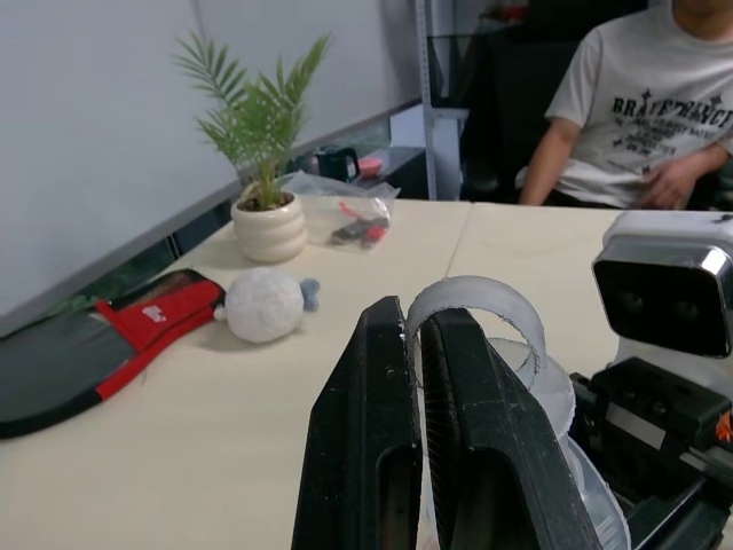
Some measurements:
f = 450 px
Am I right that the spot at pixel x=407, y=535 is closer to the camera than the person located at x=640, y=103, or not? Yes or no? Yes
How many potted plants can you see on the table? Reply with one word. One
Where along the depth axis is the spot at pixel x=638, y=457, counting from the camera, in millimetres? 153
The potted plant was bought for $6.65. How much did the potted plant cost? The potted plant cost $6.65.
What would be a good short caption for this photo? Robot gripper above a cluttered table
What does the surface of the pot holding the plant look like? It is a cream-coloured pot with rounded horizontal ridges.
